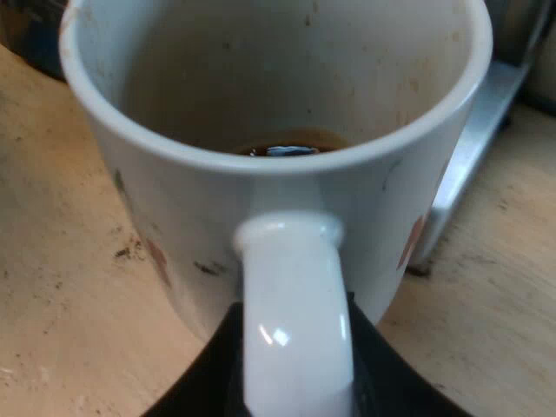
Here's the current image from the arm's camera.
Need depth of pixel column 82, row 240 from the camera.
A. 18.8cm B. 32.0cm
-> B. 32.0cm
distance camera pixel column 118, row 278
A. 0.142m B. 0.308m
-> B. 0.308m
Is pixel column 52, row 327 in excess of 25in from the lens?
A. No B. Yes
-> A. No
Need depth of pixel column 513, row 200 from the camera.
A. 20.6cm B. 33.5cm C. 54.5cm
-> B. 33.5cm
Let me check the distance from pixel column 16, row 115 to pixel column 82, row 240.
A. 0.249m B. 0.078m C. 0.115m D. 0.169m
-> C. 0.115m
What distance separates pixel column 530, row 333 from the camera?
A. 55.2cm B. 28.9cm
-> B. 28.9cm
